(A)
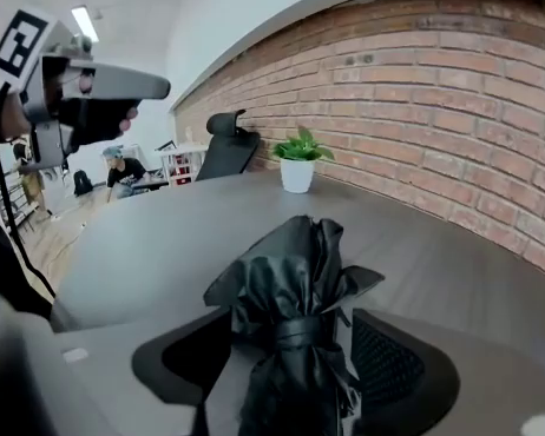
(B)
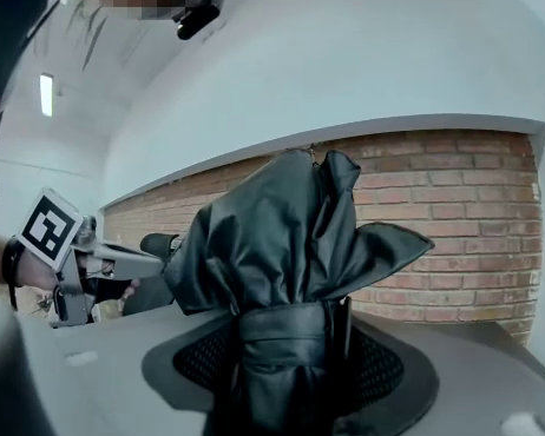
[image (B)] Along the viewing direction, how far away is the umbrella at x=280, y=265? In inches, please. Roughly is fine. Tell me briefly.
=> 3 inches.
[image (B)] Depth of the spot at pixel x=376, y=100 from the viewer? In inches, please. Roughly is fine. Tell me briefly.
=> Depth: 17 inches.
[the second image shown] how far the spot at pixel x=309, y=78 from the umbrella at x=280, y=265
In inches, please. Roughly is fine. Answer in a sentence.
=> I'd say 30 inches.
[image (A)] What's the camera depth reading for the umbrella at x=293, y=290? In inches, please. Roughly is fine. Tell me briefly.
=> About 5 inches.
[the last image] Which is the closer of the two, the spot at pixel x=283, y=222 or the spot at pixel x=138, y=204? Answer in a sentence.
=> The spot at pixel x=283, y=222 is closest.
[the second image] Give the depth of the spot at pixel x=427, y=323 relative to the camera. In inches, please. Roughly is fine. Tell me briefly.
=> Somewhere near 16 inches.
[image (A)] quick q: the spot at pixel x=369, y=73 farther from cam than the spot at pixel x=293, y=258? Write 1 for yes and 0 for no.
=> 1
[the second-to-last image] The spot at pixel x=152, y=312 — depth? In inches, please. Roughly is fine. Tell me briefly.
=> Looks like 7 inches.
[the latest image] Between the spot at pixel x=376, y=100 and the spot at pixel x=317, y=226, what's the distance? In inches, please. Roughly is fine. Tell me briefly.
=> 23 inches
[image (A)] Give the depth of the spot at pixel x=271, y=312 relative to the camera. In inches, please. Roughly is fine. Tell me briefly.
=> Roughly 4 inches from the viewpoint.
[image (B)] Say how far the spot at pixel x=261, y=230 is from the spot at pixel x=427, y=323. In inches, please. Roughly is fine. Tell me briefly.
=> Somewhere around 28 inches.
